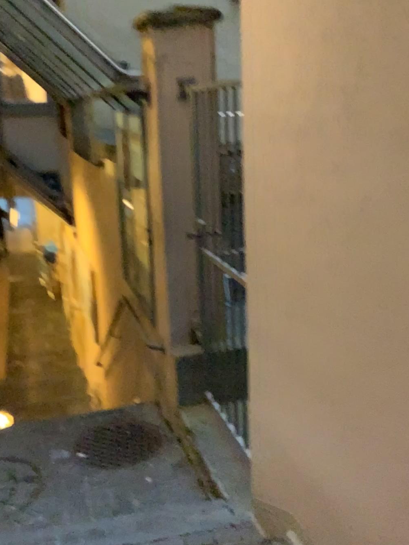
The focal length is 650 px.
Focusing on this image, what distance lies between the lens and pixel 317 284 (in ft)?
5.74

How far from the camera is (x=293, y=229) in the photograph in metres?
1.88

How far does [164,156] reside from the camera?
357cm

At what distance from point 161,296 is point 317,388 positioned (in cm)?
196

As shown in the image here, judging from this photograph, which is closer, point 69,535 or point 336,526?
point 336,526

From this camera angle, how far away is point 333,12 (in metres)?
1.50

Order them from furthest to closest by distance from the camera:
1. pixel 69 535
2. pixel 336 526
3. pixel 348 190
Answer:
pixel 69 535, pixel 336 526, pixel 348 190

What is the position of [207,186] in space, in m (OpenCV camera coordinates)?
(0.02, -0.46, 3.45)

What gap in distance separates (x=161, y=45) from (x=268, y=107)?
69.4 inches

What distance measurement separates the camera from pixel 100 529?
8.60ft

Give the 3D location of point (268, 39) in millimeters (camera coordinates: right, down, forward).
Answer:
(185, -669, 1852)

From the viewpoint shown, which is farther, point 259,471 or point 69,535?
point 69,535

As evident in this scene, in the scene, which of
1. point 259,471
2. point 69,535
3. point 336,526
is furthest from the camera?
point 69,535

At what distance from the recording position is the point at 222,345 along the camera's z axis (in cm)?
335

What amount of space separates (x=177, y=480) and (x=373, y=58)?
8.02 feet

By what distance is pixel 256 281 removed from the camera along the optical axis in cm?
223

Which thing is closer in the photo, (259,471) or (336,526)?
(336,526)

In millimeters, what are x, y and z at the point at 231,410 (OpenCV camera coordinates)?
(147, 739, 3558)

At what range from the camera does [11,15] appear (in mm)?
3963

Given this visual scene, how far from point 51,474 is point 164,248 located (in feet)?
4.41

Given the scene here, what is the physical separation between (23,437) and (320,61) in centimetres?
303

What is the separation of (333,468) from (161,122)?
230 cm

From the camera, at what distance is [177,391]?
3.71 m
